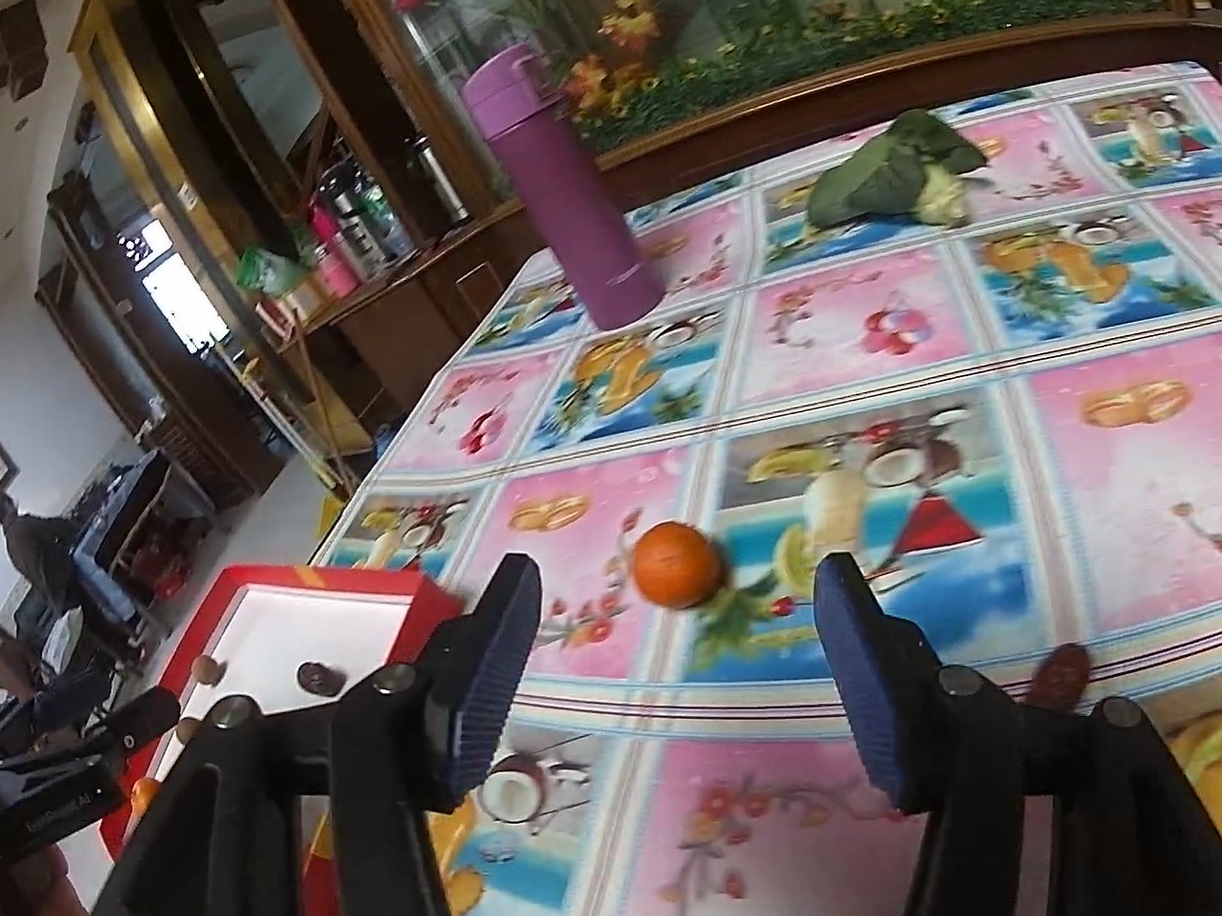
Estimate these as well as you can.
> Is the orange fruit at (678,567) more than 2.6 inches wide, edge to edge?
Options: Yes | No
No
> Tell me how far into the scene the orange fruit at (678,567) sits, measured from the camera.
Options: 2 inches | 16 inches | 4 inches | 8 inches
8 inches
